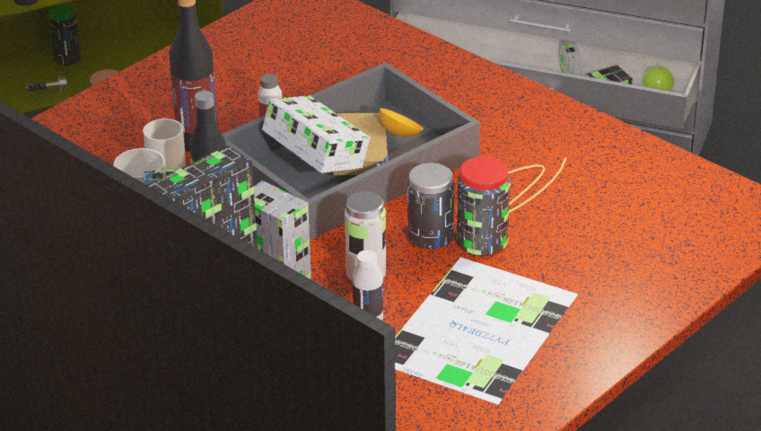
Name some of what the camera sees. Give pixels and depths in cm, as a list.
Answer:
- jar (431, 206): 316.5 cm

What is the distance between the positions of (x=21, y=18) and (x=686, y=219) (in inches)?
92.30

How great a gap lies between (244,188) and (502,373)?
487 mm

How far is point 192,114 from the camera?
341.3 cm

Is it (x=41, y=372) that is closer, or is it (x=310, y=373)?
(x=310, y=373)

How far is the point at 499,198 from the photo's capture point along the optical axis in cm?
314.2

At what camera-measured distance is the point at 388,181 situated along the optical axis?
3308mm

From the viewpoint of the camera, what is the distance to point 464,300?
10.219ft

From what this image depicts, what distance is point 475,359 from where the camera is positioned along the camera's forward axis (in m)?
2.997

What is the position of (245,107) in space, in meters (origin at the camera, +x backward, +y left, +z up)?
(-3.578, 0.248, 0.199)

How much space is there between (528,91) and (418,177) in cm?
51.7

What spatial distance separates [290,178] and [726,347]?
1216 millimetres

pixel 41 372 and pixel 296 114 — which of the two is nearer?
pixel 41 372

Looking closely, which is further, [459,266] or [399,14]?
[399,14]

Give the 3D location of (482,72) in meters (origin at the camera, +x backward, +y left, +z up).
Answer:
(-3.666, -0.192, 0.269)

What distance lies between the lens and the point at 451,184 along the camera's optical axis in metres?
3.173

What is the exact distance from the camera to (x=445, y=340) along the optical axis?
9.956 ft

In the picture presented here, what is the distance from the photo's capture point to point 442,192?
3161mm
